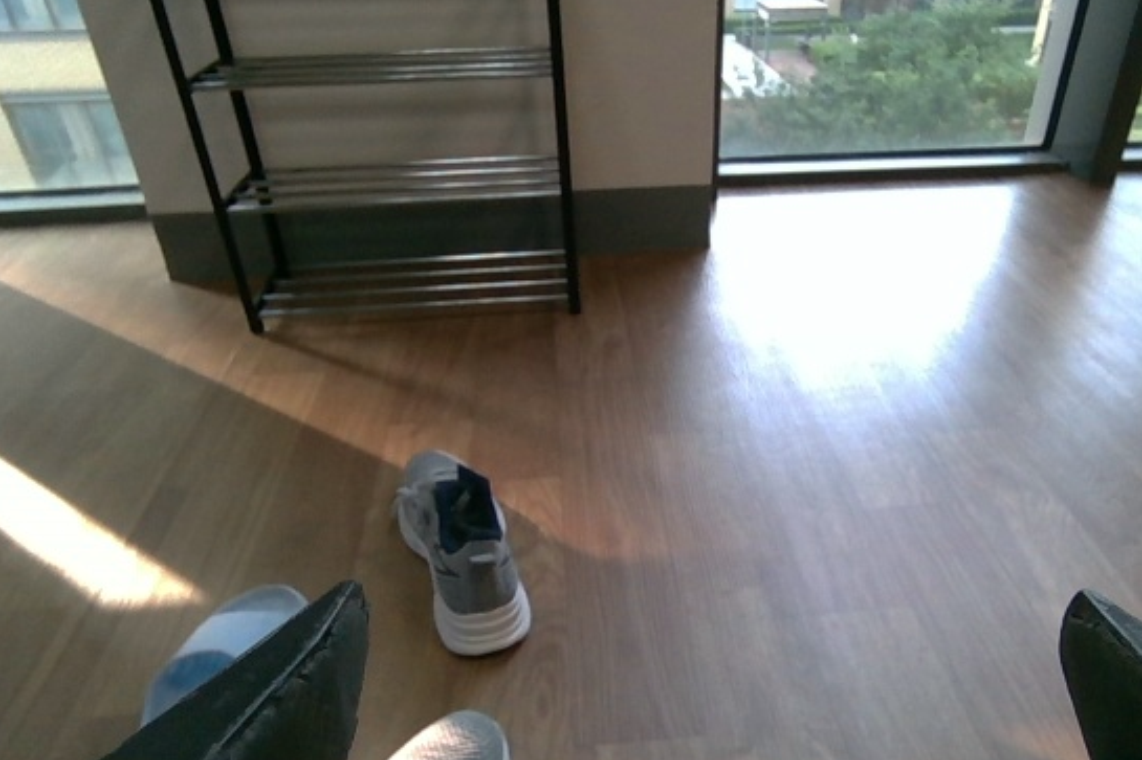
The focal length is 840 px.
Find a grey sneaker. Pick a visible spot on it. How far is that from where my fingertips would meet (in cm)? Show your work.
Where the fingertips would meet: pixel (713, 612), depth ≈ 10.0 cm
Grey sneaker: pixel (449, 518), depth ≈ 70.4 cm
Forward = object depth - fingertip depth = 70.4 - 10.0 = 60.4 cm
Right of the fingertips ≈ -17.5 cm
Down from the fingertips ≈ 5.6 cm
Total distance = sqrt(forward^2 + right^2 + down^2) = sqrt(60.4^2 + (-17.5)^2 + 5.6^2) = 63.1 cm
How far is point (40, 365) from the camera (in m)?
1.184
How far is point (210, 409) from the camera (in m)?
1.091
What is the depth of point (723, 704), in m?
0.711
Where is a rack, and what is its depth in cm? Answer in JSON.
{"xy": [518, 277], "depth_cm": 144.3}
